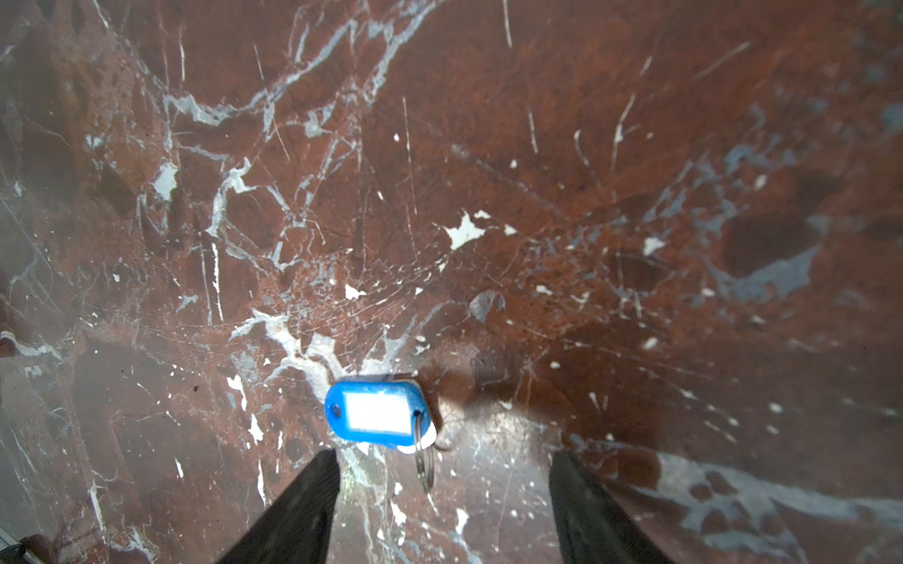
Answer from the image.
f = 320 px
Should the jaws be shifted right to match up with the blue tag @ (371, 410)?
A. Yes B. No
B
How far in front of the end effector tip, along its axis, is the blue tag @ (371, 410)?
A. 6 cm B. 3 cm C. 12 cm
B
